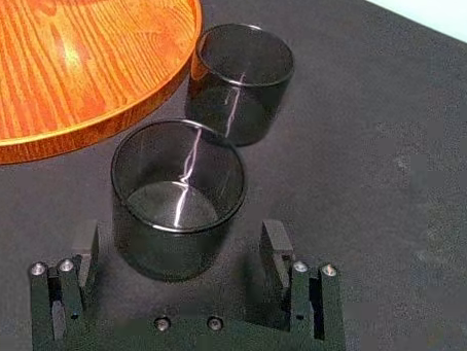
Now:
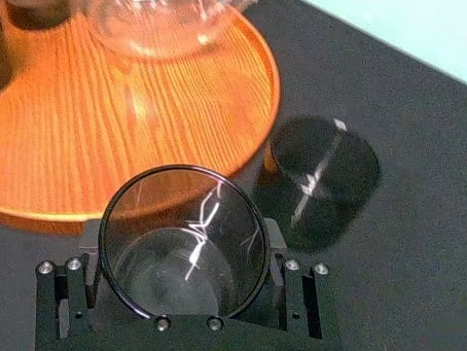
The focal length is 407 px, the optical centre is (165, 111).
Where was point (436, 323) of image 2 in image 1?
[352, 182]
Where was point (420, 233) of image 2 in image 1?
[334, 117]
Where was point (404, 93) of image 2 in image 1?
[312, 10]
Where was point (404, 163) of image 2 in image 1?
[317, 65]
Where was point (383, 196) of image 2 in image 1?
[301, 92]
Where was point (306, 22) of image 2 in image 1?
out of view
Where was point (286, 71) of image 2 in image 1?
[206, 1]
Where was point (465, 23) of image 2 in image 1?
out of view
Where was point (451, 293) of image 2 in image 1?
[361, 158]
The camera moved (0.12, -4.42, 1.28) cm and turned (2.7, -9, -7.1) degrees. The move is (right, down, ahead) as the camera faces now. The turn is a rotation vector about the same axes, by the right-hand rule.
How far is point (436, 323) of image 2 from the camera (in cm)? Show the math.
Same point in image 1: (352, 182)
Lens distortion: small
With the camera's turn undone = (352, 182) rotated by (-2.7, 9, 7.1) degrees = (426, 239)
Disparity in y = 239 - 323 = -84 px
Pixels from centre = 239 - 111 = 128 px
Depth = (focal length · move down - pixels from centre · move ahead) / disparity = (407 · (-4.42) - 128 · 1.28) / (-84) = (-1798.94 - 163.84) / (-84) = -1962.78 / (-84) = 23.4 cm
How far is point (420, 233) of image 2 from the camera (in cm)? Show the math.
Same point in image 1: (334, 117)
Lens distortion: small
With the camera's turn undone = (334, 117) rotated by (-2.7, 9, 7.1) degrees = (412, 164)
Disparity in y = 164 - 233 = -69 px
Pixels from centre = 164 - 111 = 53 px
Depth = (focal length · move down - pixels from centre · move ahead) / disparity = (407 · (-4.42) - 53 · 1.28) / (-69) = (-1798.94 - 67.84) / (-69) = -1866.78 / (-69) = 27.1 cm
